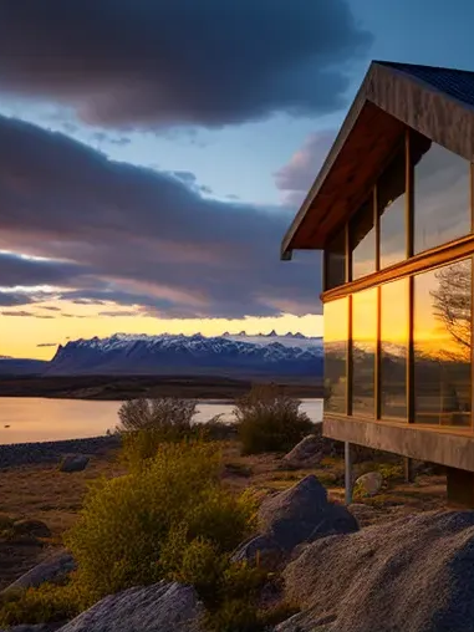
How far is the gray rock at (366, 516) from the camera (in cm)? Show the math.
Opposite edges: (349, 509), (379, 509)
Physical size ≈ 36.4 cm
Size in pixels = 379 - 349 = 30 px
Focal length ≈ 830 px
Distance from the camera = focal length · physical size / size in pixels = 830 · 36.4 / 30 = 1007.1 cm
